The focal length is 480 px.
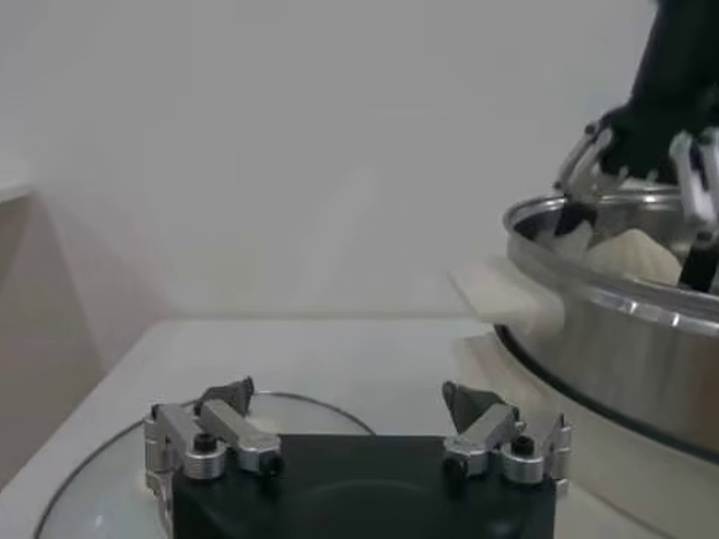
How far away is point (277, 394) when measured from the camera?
0.51 m

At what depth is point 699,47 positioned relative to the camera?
297 millimetres

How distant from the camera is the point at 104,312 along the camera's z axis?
0.70 metres

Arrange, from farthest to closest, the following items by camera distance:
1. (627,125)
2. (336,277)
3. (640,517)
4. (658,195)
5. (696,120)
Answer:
(336,277) > (658,195) > (627,125) > (696,120) > (640,517)

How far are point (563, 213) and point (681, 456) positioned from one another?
0.21 meters

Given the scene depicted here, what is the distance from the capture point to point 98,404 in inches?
20.04

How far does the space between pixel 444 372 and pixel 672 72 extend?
35.9 centimetres

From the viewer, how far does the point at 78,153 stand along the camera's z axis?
2.063ft

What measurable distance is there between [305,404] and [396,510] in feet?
1.24

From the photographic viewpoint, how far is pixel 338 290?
27.09 inches

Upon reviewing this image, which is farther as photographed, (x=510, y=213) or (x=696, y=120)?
(x=510, y=213)

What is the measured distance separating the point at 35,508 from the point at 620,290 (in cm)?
45.4

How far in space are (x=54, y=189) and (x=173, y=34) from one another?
27.1 centimetres

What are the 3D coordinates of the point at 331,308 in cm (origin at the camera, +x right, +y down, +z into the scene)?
(-4.1, 5.6, 69.5)

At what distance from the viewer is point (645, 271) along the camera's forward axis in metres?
0.37

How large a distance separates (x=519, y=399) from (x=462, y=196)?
0.40 meters

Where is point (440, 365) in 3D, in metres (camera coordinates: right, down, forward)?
(0.093, 0.112, 0.571)

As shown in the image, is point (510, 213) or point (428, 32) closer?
point (510, 213)

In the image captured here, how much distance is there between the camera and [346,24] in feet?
1.91

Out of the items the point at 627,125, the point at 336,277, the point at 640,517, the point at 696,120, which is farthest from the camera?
the point at 336,277

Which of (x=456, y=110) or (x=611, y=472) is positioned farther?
(x=456, y=110)

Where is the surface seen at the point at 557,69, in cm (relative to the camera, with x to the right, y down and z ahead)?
(24.0, -24.3, 60.0)

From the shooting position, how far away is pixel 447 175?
639 mm
